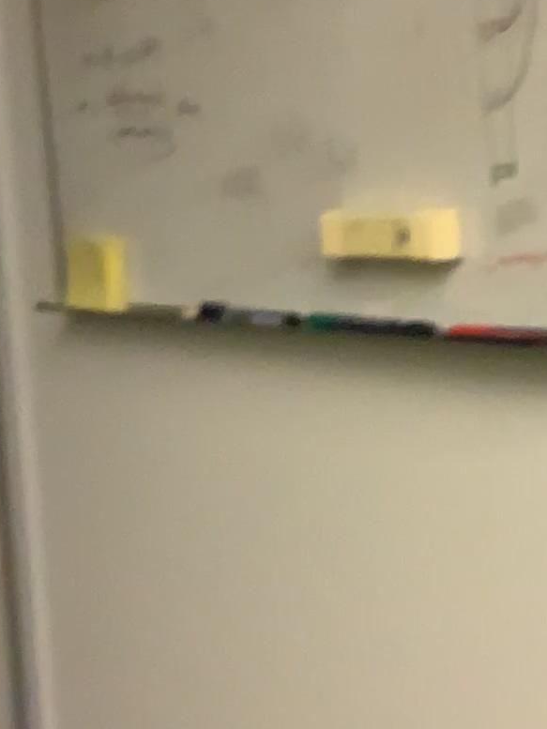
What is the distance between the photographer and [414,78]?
1277mm

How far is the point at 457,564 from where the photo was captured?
1.35 metres

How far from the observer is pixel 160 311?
62.7 inches

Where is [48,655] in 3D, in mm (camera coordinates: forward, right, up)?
(1893, -271, -353)

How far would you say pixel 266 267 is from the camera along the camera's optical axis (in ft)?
4.77

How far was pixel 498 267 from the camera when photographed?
48.2 inches

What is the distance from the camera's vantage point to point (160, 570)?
1689mm

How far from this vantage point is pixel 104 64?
1599 millimetres

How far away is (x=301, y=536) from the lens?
1.50m

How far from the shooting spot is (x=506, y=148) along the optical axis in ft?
3.96
